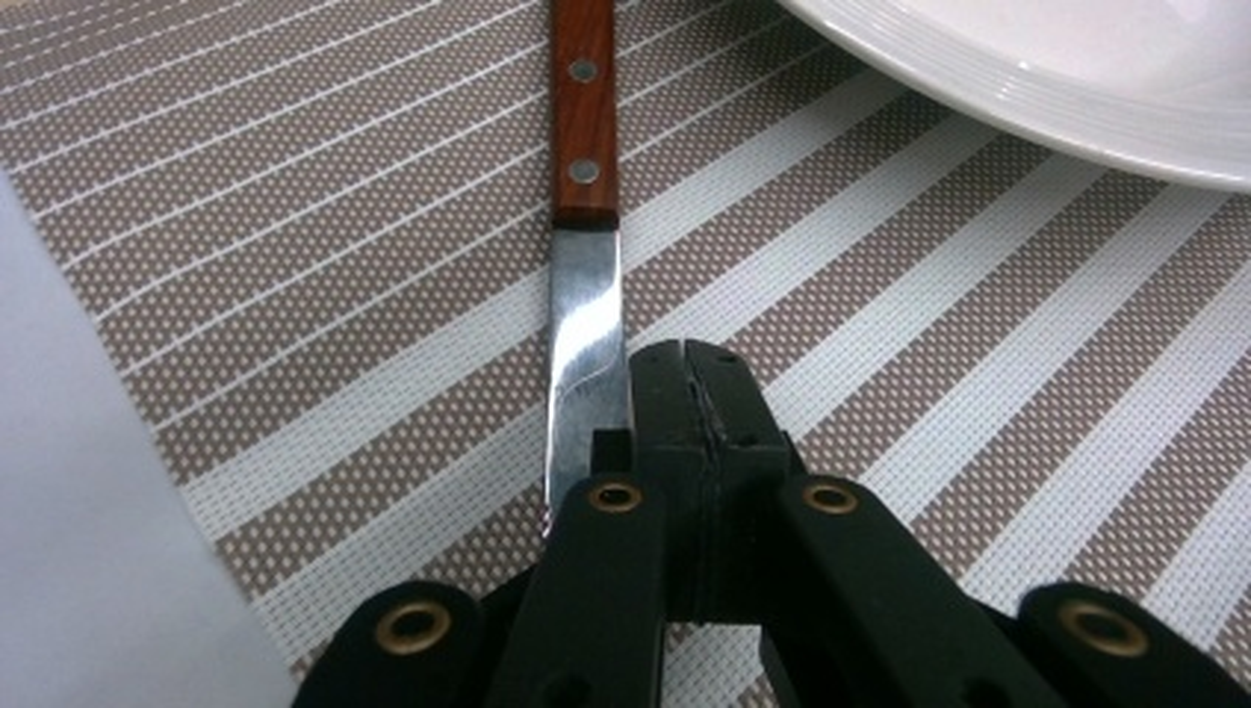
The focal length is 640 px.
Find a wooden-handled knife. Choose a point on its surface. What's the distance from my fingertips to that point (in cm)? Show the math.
Where the fingertips would meet: at (680, 396), depth: about 11.4 cm
Wooden-handled knife: at (588, 384), depth: about 10.8 cm
Forward = object depth - fingertip depth = 10.8 - 11.4 = -0.6 cm
Right of the fingertips: about -1.6 cm
Down from the fingertips: about -0.2 cm
Total distance = sqrt(forward^2 + right^2 + down^2) = sqrt((-0.6)^2 + (-1.6)^2 + (-0.2)^2) = 1.7 cm
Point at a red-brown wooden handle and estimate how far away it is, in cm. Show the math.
Position in the image: (585, 78)
Edges: (553, 113), (615, 113)
Size in pixels = 615 - 553 = 62 px
True size: about 1.3 cm
Depth = focal length * true size / size in pixels = 640 * 1.3 / 62 = 13.4 cm
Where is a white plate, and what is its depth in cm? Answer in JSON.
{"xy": [1134, 69], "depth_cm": 15.3}
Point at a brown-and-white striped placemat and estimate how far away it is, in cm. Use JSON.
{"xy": [975, 293], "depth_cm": 13.1}
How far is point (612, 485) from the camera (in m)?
0.072
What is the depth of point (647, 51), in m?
0.152
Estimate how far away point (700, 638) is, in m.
0.097
